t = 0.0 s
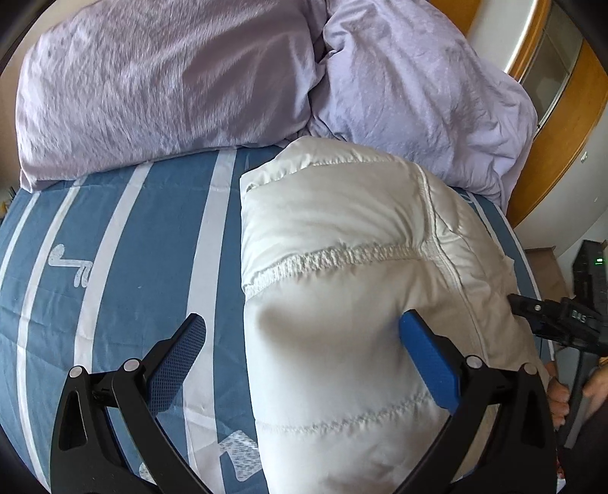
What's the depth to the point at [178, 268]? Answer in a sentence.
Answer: That's 214 millimeters.
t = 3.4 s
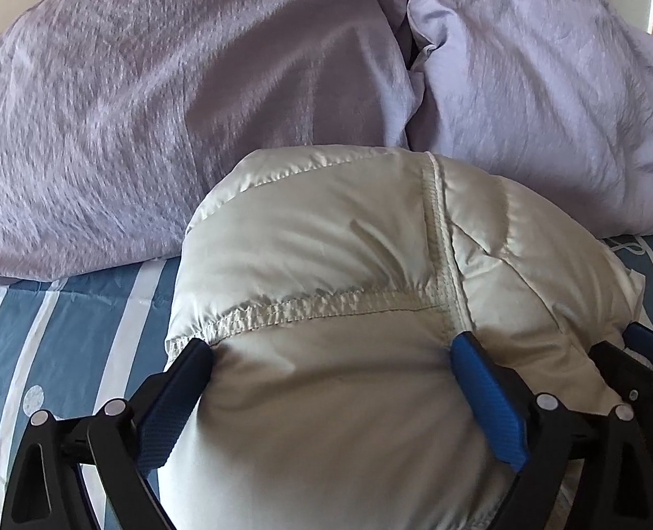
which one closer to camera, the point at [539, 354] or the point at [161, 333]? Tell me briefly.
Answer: Going with the point at [539, 354].
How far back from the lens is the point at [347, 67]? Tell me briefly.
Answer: 215 millimeters, roughly.
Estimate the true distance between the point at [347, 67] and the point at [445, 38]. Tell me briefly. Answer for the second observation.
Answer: Around 94 millimeters, point to point.
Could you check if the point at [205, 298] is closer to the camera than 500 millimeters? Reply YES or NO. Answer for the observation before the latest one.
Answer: YES
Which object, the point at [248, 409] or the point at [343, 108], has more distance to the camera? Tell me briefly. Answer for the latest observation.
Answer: Farther: the point at [343, 108]
